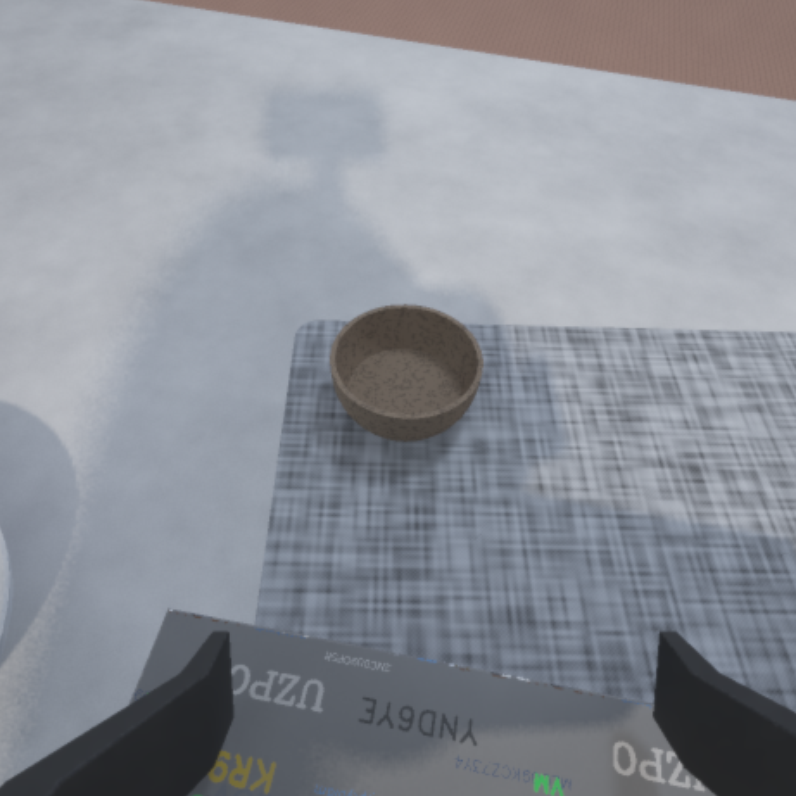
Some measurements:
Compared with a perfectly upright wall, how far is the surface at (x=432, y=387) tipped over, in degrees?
90
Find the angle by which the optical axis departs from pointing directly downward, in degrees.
39
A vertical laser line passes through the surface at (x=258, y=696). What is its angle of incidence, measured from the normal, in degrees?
0
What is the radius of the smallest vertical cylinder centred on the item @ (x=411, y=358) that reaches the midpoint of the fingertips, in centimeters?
15
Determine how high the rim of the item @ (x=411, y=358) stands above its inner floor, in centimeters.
2
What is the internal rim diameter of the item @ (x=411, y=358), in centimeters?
6
